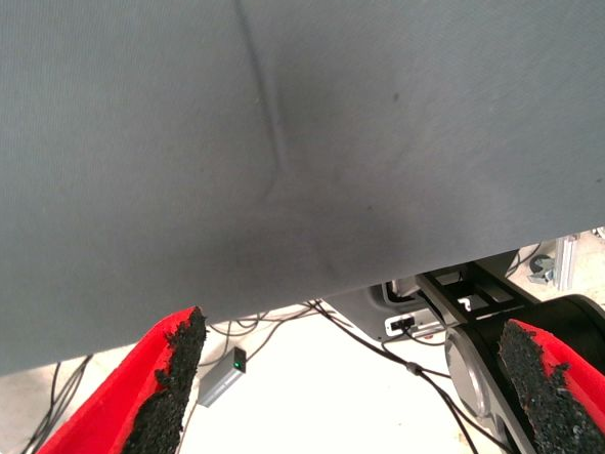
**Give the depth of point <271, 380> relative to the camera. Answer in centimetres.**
approx. 141.8 cm

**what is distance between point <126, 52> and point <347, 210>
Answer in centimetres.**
approx. 10.0 cm

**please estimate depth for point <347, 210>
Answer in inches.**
approx. 6.7 in

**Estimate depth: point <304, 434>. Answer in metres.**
approx. 1.567 m

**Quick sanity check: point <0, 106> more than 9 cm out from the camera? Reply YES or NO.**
YES

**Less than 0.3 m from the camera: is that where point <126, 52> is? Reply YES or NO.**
YES

